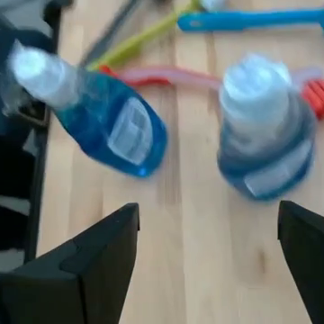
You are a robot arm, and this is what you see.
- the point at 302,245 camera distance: 3.3 inches
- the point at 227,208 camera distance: 10.9 inches
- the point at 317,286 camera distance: 3.0 inches
